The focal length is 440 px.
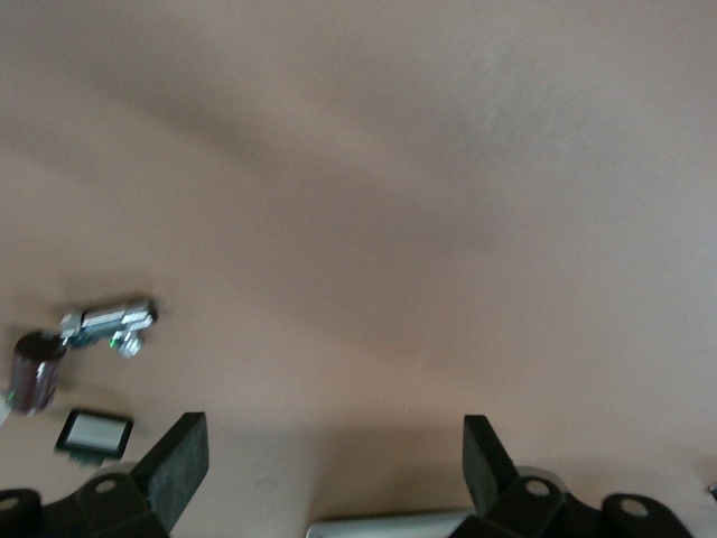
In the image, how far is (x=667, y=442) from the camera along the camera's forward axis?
53.1 cm

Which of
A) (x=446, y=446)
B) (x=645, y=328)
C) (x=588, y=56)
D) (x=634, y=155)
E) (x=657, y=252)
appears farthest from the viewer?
(x=446, y=446)

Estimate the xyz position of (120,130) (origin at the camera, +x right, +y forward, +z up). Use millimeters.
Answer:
(-131, 234, 78)

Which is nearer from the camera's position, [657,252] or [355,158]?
[355,158]

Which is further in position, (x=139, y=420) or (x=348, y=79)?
(x=139, y=420)

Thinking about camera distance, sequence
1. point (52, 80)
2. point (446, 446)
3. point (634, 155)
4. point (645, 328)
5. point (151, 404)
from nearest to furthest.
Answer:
point (52, 80), point (634, 155), point (151, 404), point (645, 328), point (446, 446)

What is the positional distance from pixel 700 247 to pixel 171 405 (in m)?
0.45

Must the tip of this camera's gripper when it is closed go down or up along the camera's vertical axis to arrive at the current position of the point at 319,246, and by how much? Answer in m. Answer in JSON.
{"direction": "up", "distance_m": 0.081}

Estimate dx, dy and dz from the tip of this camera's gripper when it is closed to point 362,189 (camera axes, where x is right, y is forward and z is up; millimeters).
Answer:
(11, 109, 115)

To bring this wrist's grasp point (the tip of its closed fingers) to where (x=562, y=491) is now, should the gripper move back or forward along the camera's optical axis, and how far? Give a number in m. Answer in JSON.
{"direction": "back", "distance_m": 0.059}

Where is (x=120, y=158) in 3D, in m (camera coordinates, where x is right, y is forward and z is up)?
(-0.136, 0.243, 0.065)

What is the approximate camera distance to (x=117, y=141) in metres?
0.24

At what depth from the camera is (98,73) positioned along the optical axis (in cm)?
21.6

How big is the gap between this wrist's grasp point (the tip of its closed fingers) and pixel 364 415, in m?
0.26

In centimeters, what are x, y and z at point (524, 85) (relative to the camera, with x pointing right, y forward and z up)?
(9.3, 24.7, 10.8)

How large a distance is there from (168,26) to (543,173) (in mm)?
232

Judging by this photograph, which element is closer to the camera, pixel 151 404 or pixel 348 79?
pixel 348 79

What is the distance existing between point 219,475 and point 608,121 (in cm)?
46.4

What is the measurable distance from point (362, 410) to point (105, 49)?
13.23 inches

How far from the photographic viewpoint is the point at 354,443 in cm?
44.1

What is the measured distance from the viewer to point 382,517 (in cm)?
54.8

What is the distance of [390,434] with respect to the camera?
0.44 m

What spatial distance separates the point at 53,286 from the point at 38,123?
0.11m

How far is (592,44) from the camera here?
0.782 ft

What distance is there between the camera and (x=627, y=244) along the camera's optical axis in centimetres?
32.9

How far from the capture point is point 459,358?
0.38 metres
